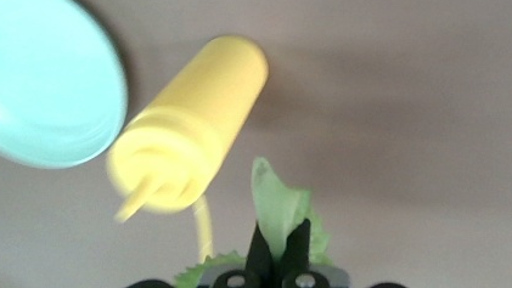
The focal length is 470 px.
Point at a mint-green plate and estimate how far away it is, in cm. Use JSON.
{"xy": [26, 71], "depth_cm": 46.4}
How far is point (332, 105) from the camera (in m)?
0.439
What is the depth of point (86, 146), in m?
0.479
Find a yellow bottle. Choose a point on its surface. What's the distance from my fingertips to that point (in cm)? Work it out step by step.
Where the fingertips would meet: at (285, 247), depth ≈ 16.4 cm
Yellow bottle: at (169, 153), depth ≈ 27.8 cm
Forward = object depth − fingertip depth = 27.8 − 16.4 = 11.4 cm
Right of the fingertips ≈ -7.6 cm
Down from the fingertips ≈ -1.4 cm
Total distance = √(forward² + right² + down²) = √(11.4² + (-7.6)² + (-1.4)²) = 13.8 cm
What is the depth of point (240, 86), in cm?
36.3
